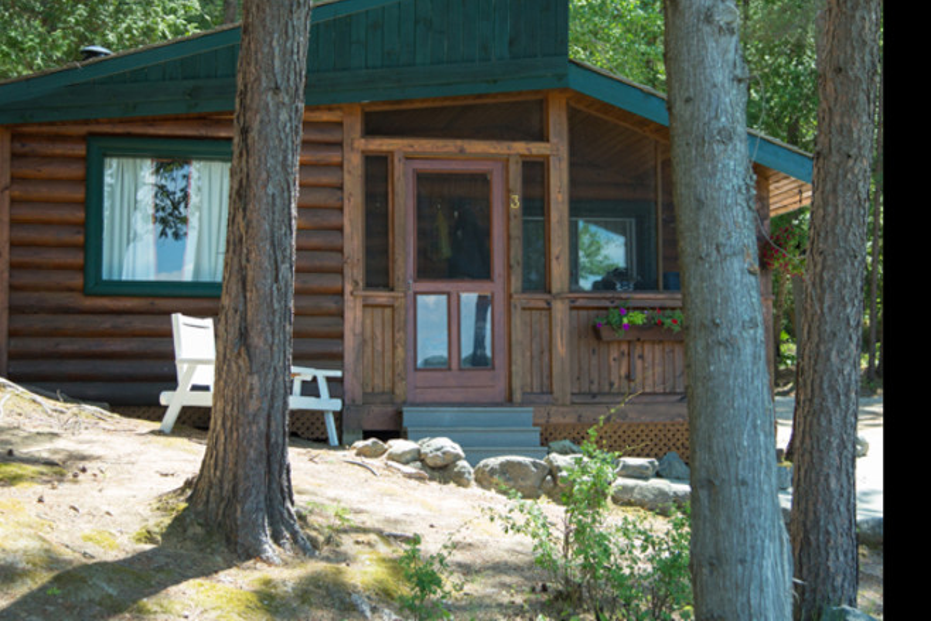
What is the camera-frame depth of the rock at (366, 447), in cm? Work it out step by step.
Edges: (353, 452), (385, 444)
Physical size across the line of sight ≈ 27.6 cm
Size in the image = √((385 − 353)² + (452 − 444)²) = 33 px
Focal length ≈ 1020 px
Depth = focal length × physical size / size in the image = 1020 × 27.6 / 33 = 853.1 cm
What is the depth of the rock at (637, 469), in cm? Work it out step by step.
Edges: (617, 467), (658, 469)
Physical size across the line of sight ≈ 35.4 cm
Size in the image = √((658 − 617)² + (469 − 467)²) = 41 px
Depth = focal length × physical size / size in the image = 1020 × 35.4 / 41 = 880.7 cm
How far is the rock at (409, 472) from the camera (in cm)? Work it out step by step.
Edges: (386, 466), (428, 474)
Physical size across the line of sight ≈ 32.8 cm
Size in the image = √((428 − 386)² + (474 − 466)²) = 43 px
Depth = focal length × physical size / size in the image = 1020 × 32.8 / 43 = 778.0 cm
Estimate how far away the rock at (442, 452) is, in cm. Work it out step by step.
Edges: (419, 453), (464, 453)
Physical size across the line of sight ≈ 36.4 cm
Size in the image = 464 − 419 = 45 px
Depth = focal length × physical size / size in the image = 1020 × 36.4 / 45 = 825.1 cm
